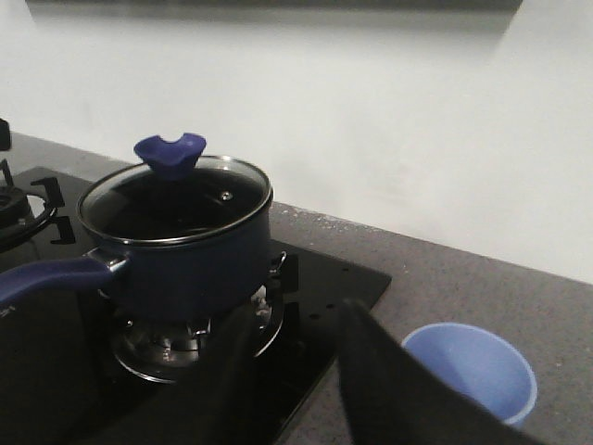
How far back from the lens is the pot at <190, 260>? 35.2 cm.
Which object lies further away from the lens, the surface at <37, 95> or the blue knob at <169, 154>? The surface at <37, 95>.
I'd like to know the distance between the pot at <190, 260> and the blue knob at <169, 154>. 10.2 cm.
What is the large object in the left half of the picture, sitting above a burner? A dark blue pot with a glass lid
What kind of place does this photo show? It shows a kitchen counter with a black gas stove against a white wall.
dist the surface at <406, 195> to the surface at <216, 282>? 30.5 cm.
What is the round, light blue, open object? A bowl
